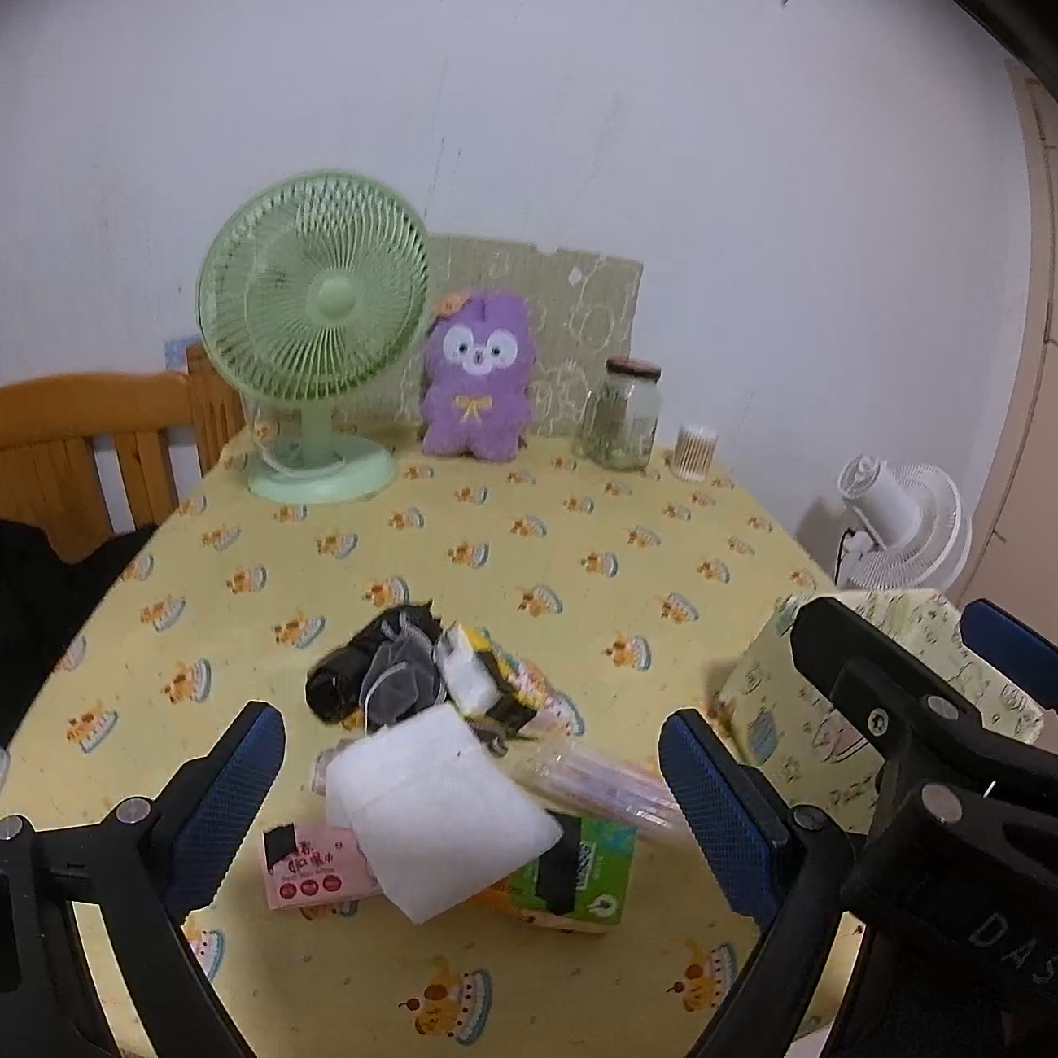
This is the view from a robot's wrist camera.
**Question:** If I want a cropped picture showing the pink packet near (312, 865) without the purple plush bunny, should I cut from the right or left side?
a. right
b. left
**Answer:** a

**Question:** In this photo, which way should my eyes move to go from the pink packet near (312, 865) to the purple plush bunny, left or right?
a. right
b. left
**Answer:** a

**Question:** Which fits the blank to make this true, farther from or closer to: 'the pink packet near (312, 865) is ___ the camera than the purple plush bunny'?
a. farther from
b. closer to
**Answer:** b

**Question:** In a coordinate system for this image where y increases upward, would the purple plush bunny get a lower y value than the pink packet near (312, 865)?
a. yes
b. no
**Answer:** b

**Question:** Sorting the pink packet near (312, 865) and the purple plush bunny by pixel row counted from the top, largest first, which ends up first in the list: the pink packet near (312, 865) or the purple plush bunny?
a. the purple plush bunny
b. the pink packet
**Answer:** b

